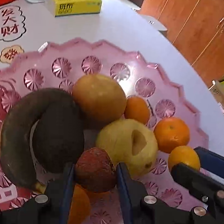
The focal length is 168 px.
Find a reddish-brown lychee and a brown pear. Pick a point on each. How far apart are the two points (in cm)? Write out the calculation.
Reddish-brown lychee: pixel (95, 170), depth ~ 10.8 cm
Brown pear: pixel (99, 102), depth ~ 17.9 cm
Gap in the image plane ~ 5.5 cm
Depth gap = 17.9 - 10.8 = 7.1 cm
Straight-line distance = sqrt(gap in the image plane**2 + depth gap**2) = sqrt(5.5**2 + 7.1**2) = 9.0 cm
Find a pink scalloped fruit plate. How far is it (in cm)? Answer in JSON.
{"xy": [93, 63], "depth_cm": 23.0}
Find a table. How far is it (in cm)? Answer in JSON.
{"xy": [135, 28], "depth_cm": 39.9}
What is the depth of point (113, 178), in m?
0.110
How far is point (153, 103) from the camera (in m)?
0.230
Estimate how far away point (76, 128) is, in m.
0.170
